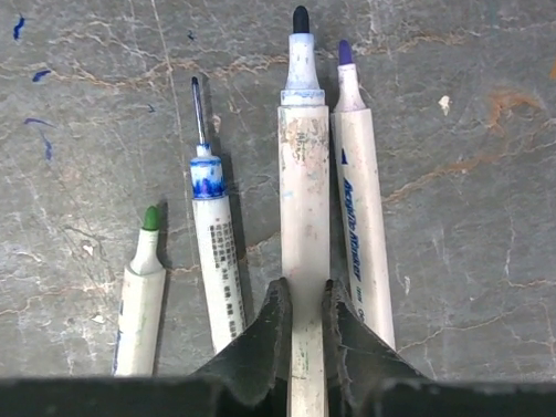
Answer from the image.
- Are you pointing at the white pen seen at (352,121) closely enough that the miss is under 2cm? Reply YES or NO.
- NO
